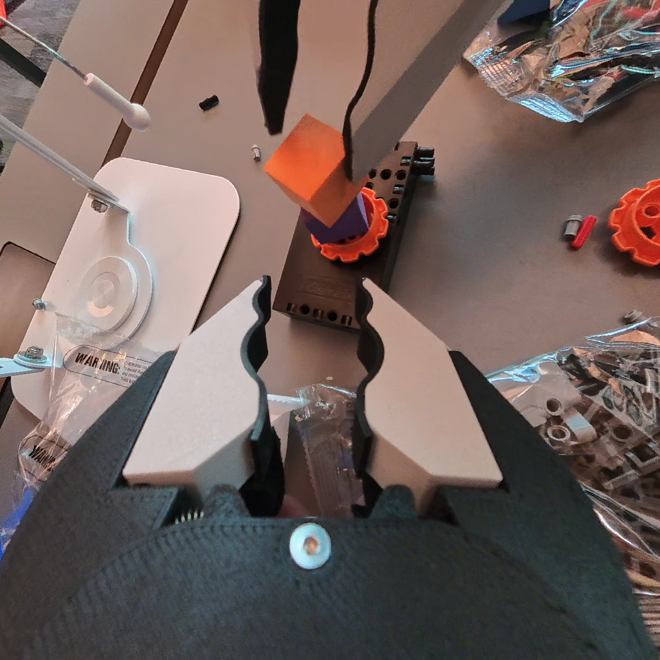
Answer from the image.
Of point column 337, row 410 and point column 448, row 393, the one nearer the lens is point column 448, row 393.
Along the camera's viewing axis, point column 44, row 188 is 309 mm out.
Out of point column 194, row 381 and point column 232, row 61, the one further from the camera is point column 232, row 61.
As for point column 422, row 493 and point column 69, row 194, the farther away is point column 69, row 194.
